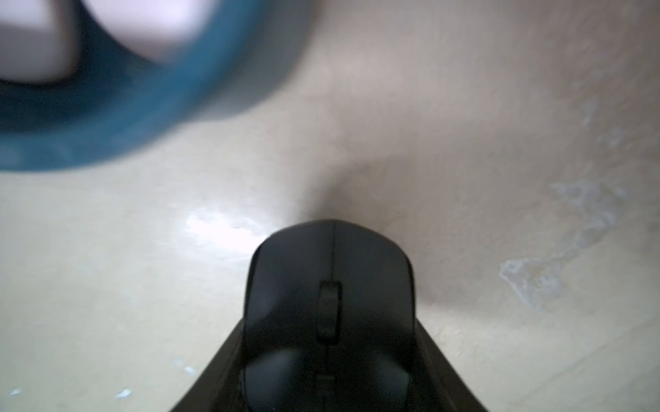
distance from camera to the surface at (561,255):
0.104 m
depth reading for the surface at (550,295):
0.109 m
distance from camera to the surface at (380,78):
0.090 m
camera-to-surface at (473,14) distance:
0.082 m
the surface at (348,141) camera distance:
0.097 m
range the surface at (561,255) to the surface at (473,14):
0.102 m
